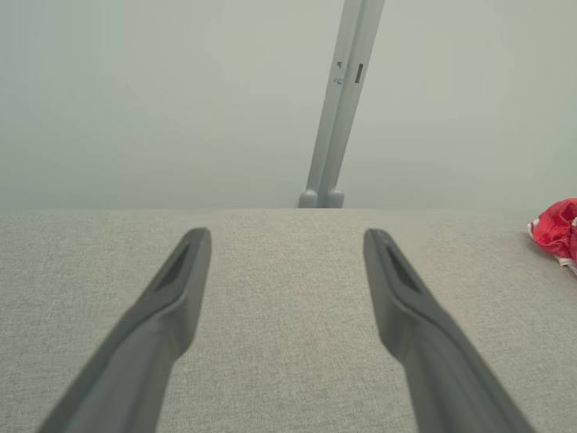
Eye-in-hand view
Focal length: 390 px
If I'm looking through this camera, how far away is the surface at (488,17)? 73.3 cm
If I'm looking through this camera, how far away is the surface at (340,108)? 74.8 cm
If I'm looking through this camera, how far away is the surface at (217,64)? 64.6 cm
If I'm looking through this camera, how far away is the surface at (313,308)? 33.5 cm
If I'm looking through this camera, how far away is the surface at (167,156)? 70.7 cm
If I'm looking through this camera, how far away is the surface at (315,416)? 25.3 cm
